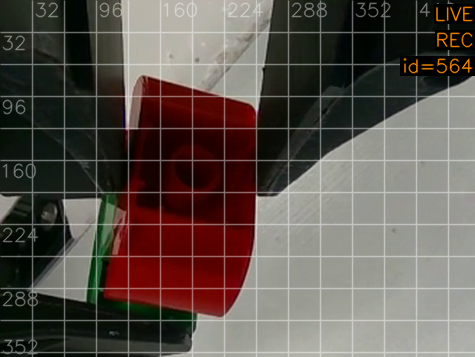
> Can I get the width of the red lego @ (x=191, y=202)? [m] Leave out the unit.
0.033
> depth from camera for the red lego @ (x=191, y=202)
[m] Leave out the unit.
0.135
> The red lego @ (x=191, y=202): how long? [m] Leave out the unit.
0.057
